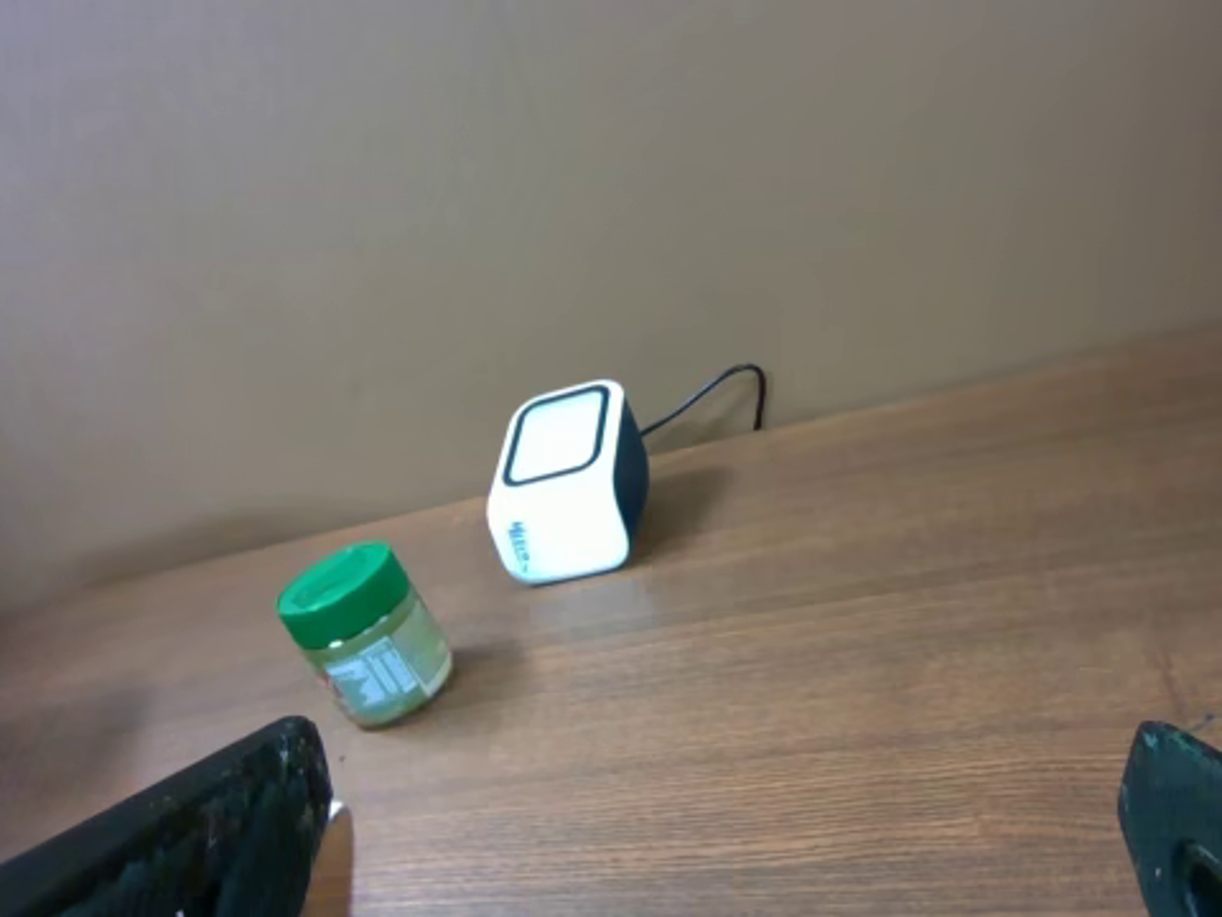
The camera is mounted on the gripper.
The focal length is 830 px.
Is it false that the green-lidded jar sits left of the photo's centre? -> no
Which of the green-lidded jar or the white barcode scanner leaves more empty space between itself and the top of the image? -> the green-lidded jar
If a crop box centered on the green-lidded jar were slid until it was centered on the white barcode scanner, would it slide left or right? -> right
